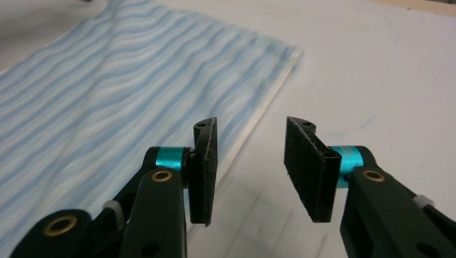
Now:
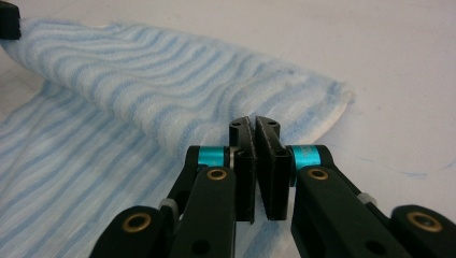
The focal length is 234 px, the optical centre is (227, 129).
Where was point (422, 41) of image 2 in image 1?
[349, 34]
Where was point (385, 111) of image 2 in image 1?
[315, 88]
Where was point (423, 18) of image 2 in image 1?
[351, 17]
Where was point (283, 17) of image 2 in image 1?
[236, 12]
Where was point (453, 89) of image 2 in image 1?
[369, 71]
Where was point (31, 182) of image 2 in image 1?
out of view
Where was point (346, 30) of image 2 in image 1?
[289, 24]
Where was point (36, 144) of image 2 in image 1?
out of view
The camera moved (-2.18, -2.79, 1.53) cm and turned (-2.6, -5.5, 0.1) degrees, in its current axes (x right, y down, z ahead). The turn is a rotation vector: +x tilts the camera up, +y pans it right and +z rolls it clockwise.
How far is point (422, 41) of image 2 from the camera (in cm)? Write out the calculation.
Match in image 1: (349, 34)
Lens distortion: small
Corrected for the turn = (349, 34) rotated by (2.6, 5.5, -0.1) degrees = (382, 15)
Disparity in x = 382 - 422 = -40 px
Pixels from centre = 382 - 227 = 155 px
Depth = (focal length * move right - pixels from centre * move ahead) / disparity = (234 * (-2.18) - 155 * 1.53) / (-40) = (-510.12 - 237.15) / (-40) = -747.27 / (-40) = 18.7 cm
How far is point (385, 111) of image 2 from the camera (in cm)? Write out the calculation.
Match in image 1: (315, 88)
Lens distortion: small
Corrected for the turn = (315, 88) rotated by (2.6, 5.5, -0.1) degrees = (343, 75)
Disparity in x = 343 - 385 = -42 px
Pixels from centre = 343 - 227 = 116 px
Depth = (focal length * move right - pixels from centre * move ahead) / disparity = (234 * (-2.18) - 116 * 1.53) / (-42) = (-510.12 - 177.48) / (-42) = -687.6 / (-42) = 16.4 cm
